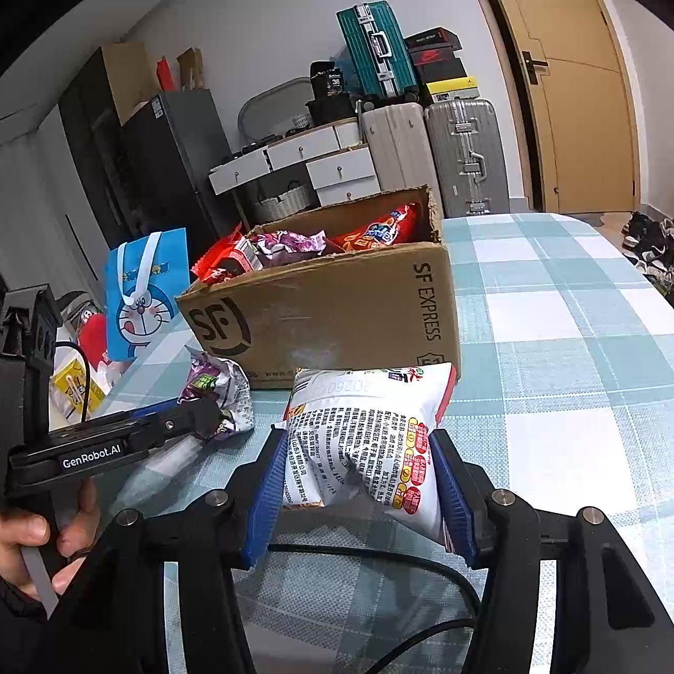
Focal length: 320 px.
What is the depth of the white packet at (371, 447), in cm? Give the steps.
True size ≈ 4.8 cm
Edges: (288, 442), (430, 452)
Apparent size = sqrt((430 - 288)^2 + (452 - 442)^2) = 142 px
Depth = focal length * true size / apparent size = 320 * 4.8 / 142 = 10.8 cm
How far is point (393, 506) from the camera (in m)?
0.09
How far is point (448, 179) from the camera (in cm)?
148.3
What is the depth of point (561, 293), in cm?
28.7
